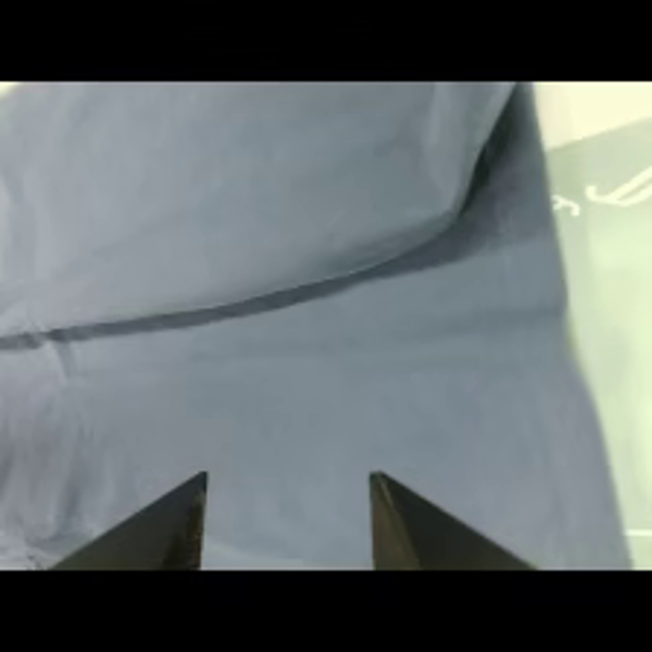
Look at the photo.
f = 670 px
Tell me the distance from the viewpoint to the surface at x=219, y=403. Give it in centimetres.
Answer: 36.3 centimetres.
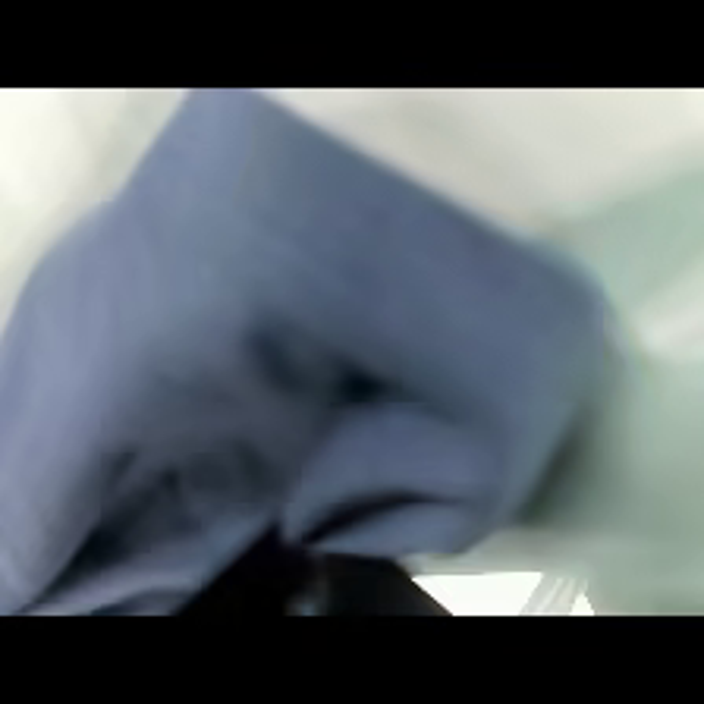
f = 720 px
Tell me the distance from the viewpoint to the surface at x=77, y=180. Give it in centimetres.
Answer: 19.0 centimetres.
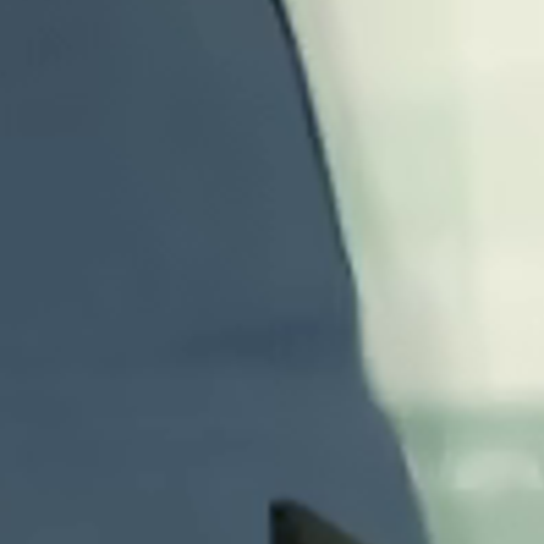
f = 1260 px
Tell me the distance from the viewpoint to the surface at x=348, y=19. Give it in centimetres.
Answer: 30.4 centimetres.
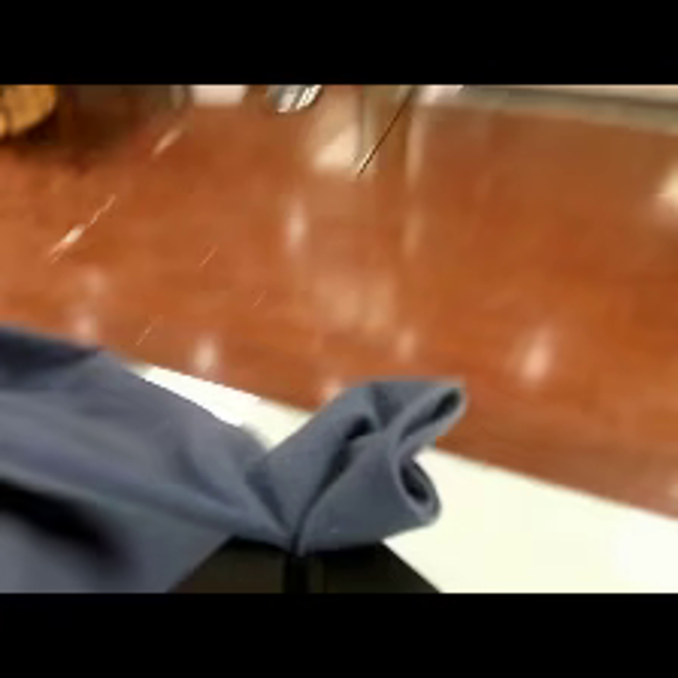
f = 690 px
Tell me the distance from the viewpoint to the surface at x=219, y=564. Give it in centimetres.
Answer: 14.3 centimetres.
